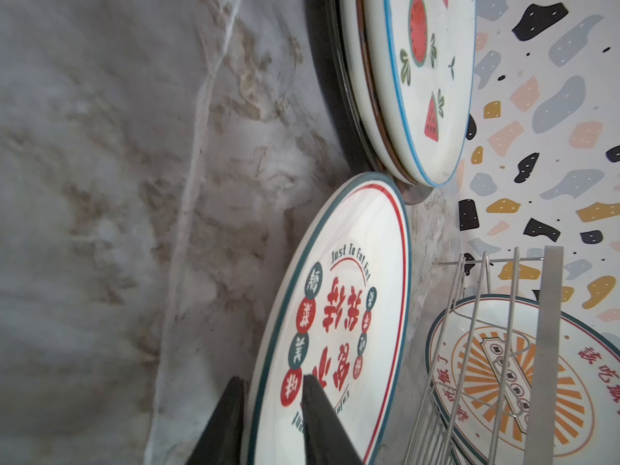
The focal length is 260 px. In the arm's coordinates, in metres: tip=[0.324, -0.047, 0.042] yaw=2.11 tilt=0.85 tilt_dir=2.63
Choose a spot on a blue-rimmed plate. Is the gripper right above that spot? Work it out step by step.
Blue-rimmed plate: at (335, 330)
Spot straight below the gripper: (216, 360)
Gap right in the image ≈ 0.078 m
Gap up in the image ≈ -0.006 m (measured parallel to the ground, though from here the point appears above the landing spot)
Image right, in the arm's axes = (cos(yaw), sin(yaw)) = (cos(2.11), sin(2.11)) = (-0.513, 0.858)
Image up, in the arm's axes = (-sin(yaw), cos(yaw)) = (-0.858, -0.513)
Move = gap right * image right + gap up * image up = 0.078 * (-0.513, 0.858) + (-0.006) * (-0.858, -0.513) = (-0.035, 0.070) m
Target = tip + move = (0.324, -0.047) + (-0.035, 0.070) = (0.289, 0.023) m
Length of the move = sqrt((-0.035)^2 + 0.070^2) = 0.078 m
Lined up (within 0.02 m)? 0.078 >= 0.02, so no
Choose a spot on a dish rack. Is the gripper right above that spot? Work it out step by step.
Dish rack: at (539, 444)
Spot straight below the gripper: (216, 360)
Gap right in the image ≈ 0.195 m
Gap up in the image ≈ -0.091 m
Image right, in the arm's axes = (cos(yaw), sin(yaw)) = (cos(2.11), sin(2.11)) = (-0.513, 0.858)
Image up, in the arm's axes = (-sin(yaw), cos(yaw)) = (-0.858, -0.513)
Move = gap right * image right + gap up * image up = 0.195 * (-0.513, 0.858) + (-0.091) * (-0.858, -0.513) = (-0.022, 0.214) m
Target = tip + move = (0.324, -0.047) + (-0.022, 0.214) = (0.302, 0.167) m
Length of the move = sqrt((-0.022)^2 + 0.214^2) = 0.215 m
Lined up (within 0.02 m)? 0.215 >= 0.02, so no
